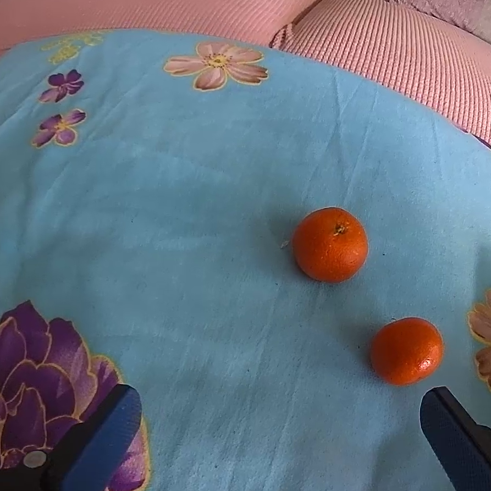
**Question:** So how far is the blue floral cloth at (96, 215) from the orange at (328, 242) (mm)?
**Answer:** ~128 mm.

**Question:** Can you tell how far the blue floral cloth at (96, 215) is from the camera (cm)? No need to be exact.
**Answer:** ~17 cm.

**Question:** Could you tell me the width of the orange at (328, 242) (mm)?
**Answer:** ~37 mm.

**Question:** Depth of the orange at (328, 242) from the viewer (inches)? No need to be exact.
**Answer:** ~6 in.

